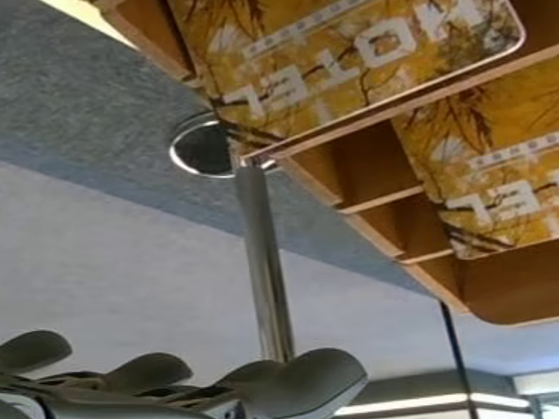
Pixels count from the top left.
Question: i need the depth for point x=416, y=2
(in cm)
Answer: Roughly 12.8 cm from the viewpoint.

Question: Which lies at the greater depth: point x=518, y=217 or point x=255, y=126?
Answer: I'd go with point x=518, y=217.

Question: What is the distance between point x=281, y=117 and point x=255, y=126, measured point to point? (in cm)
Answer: About 0.6 cm apart.

